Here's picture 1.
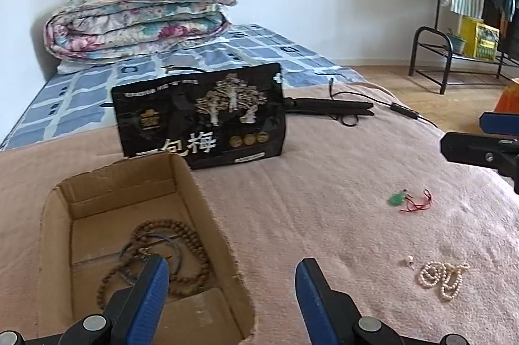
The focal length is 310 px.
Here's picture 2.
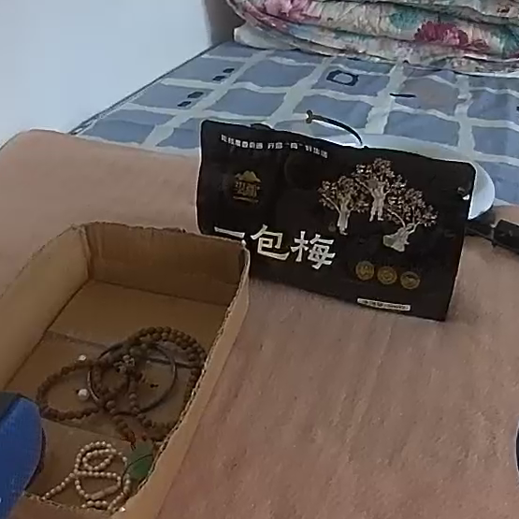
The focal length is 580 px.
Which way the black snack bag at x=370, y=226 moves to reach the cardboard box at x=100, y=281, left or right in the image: left.
